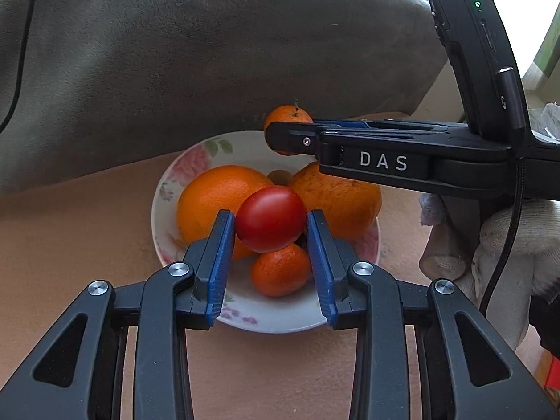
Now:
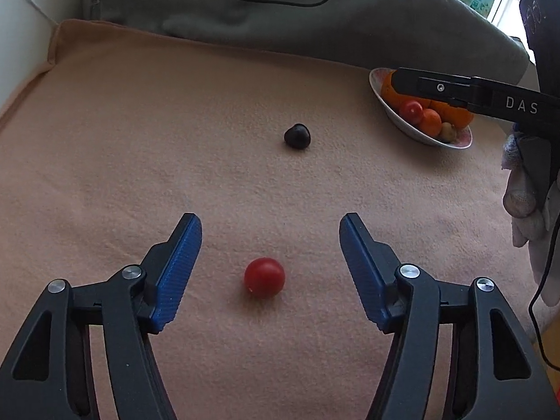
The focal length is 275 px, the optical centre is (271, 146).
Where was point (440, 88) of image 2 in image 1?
moved
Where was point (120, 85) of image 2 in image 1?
out of view
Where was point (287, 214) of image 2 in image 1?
out of view
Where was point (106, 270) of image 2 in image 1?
out of view
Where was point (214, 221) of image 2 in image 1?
out of view
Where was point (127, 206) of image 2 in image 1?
out of view
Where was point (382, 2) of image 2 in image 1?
[130, 43]
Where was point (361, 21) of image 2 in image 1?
[101, 100]
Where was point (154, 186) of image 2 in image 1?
out of view
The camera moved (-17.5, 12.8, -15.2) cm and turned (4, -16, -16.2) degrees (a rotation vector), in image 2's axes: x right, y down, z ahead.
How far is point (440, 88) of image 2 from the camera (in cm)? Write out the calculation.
Match in image 1: it moved, so can't triangulate
Depth by eye ≈ 14.9 cm
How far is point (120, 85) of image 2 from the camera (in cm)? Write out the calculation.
Match in image 1: out of view, so can't triangulate
Depth by eye ≈ 26.0 cm
